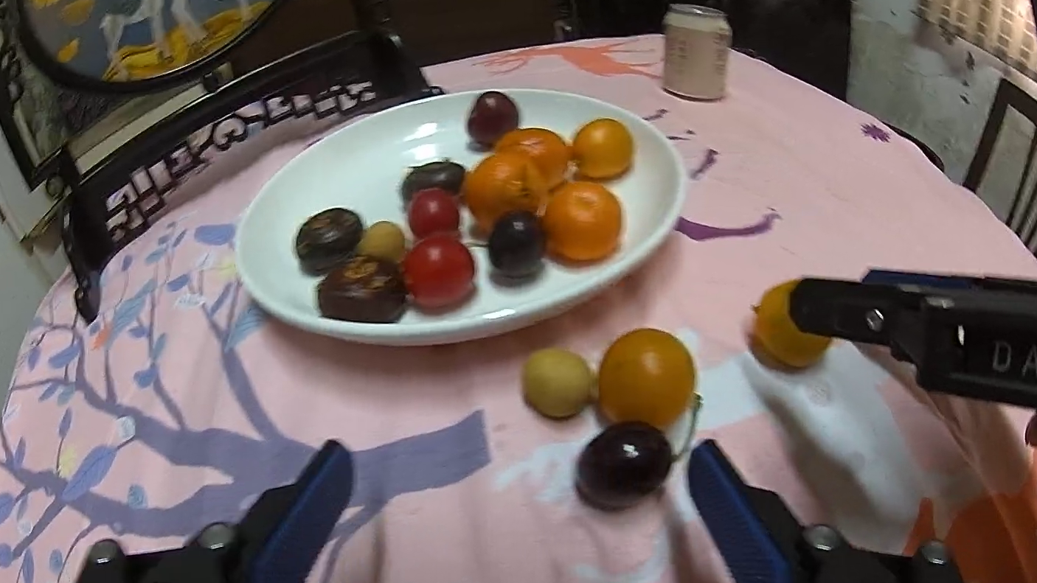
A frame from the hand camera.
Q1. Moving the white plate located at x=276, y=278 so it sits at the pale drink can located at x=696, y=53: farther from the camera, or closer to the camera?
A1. farther

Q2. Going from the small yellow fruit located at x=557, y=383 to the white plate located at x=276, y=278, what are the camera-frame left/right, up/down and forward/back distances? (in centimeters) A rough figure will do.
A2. 14 centimetres left, 4 centimetres up, 6 centimetres forward

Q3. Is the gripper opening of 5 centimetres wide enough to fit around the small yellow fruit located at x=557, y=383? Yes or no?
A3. yes

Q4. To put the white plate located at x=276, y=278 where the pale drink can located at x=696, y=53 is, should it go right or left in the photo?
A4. right

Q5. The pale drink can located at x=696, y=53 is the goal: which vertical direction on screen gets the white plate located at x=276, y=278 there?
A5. up

